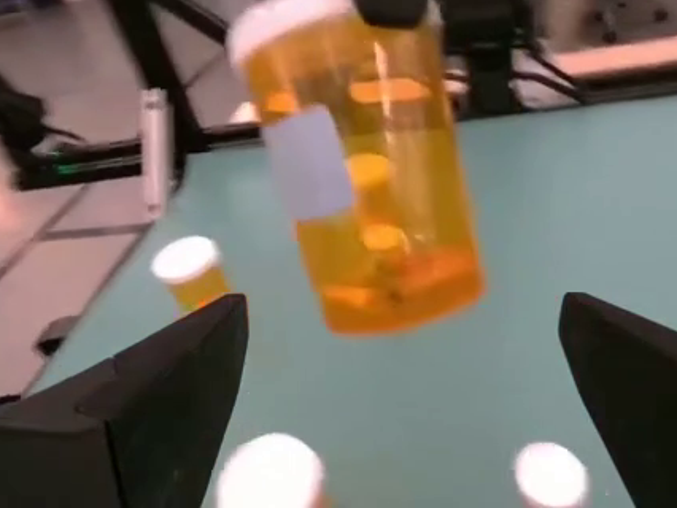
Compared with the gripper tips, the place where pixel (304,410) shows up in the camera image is lower.
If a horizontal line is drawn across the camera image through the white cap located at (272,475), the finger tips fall above it.
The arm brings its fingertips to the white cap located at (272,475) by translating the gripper 4.6cm left, 12.5cm down and 7.4cm forward.
